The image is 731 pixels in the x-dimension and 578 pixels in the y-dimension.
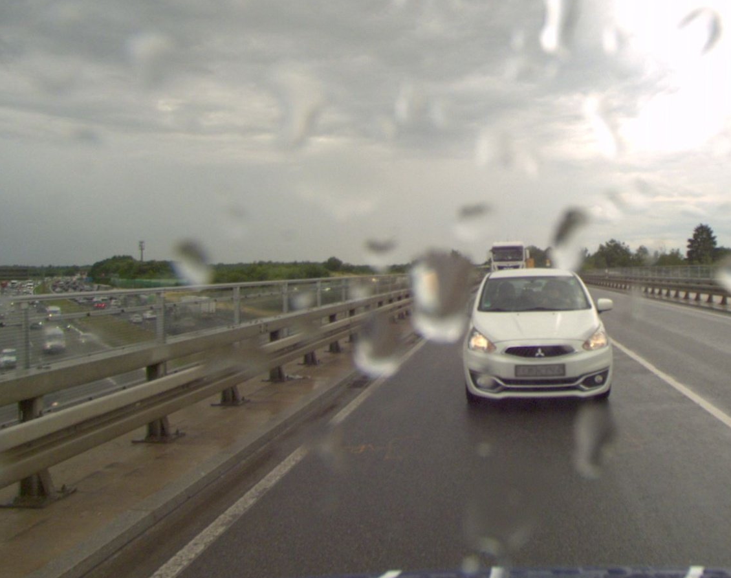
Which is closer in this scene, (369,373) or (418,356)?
(369,373)

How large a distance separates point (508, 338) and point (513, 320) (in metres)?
0.88

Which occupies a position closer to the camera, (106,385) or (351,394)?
(106,385)

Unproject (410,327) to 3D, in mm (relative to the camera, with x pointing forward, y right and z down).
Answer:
(15960, 1349, 1018)

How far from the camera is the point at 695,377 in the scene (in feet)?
24.7

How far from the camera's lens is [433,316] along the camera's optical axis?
19.2 meters

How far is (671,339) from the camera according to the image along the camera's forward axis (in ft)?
36.8

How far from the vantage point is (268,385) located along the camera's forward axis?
8.17 m

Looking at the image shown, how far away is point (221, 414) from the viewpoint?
6.86m

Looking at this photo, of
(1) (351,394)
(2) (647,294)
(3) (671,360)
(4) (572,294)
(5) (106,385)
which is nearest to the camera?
(5) (106,385)

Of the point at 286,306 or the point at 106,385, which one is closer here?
the point at 106,385

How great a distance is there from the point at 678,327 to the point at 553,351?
29.9 feet

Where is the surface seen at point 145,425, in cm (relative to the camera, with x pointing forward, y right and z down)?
(508, -160, 105)

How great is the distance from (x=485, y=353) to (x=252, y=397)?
2999 mm

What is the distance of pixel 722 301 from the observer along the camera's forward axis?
19.1m

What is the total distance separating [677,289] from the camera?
21.5 metres

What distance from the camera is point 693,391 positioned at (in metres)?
6.71

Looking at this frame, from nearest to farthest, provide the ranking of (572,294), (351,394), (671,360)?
(572,294) → (351,394) → (671,360)

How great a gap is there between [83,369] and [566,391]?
4709 mm

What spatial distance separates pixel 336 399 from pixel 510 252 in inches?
1426

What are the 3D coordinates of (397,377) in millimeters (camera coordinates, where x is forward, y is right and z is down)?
(9246, 584, 1354)

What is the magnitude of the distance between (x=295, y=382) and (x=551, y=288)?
383cm

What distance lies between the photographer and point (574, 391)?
608cm
